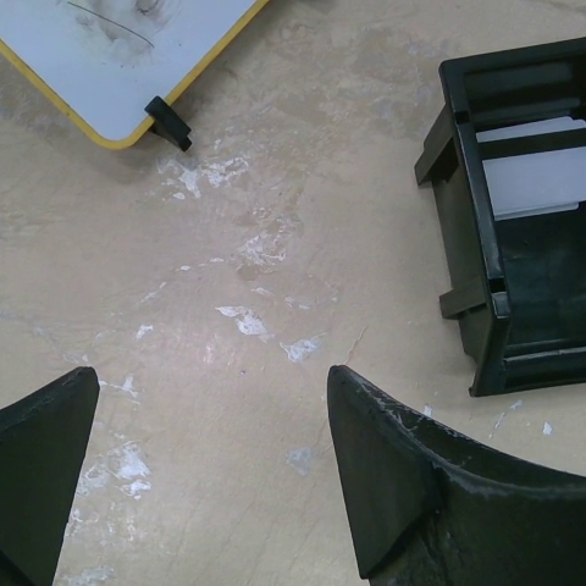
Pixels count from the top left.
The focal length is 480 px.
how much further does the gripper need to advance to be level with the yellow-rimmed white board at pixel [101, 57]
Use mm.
Approximately 235 mm
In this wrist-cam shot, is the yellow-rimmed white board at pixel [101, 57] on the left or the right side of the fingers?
Left
